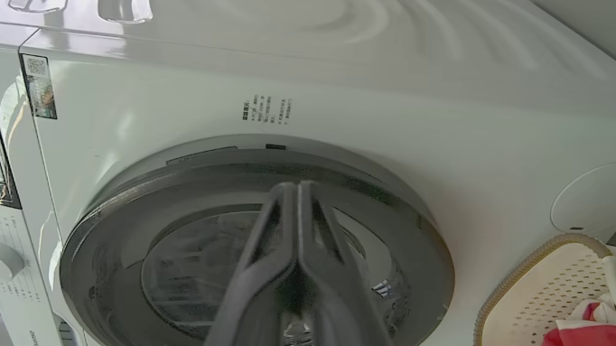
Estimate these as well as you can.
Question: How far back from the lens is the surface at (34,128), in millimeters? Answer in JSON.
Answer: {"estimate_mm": 386}

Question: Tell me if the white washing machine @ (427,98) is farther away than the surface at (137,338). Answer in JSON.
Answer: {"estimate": false}

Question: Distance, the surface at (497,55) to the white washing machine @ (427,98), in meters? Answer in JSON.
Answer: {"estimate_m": 0.15}

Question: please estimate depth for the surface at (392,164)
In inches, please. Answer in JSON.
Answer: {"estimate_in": 18}

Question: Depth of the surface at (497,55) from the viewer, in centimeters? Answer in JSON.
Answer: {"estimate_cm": 50}

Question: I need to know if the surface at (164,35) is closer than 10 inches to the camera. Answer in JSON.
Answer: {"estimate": false}

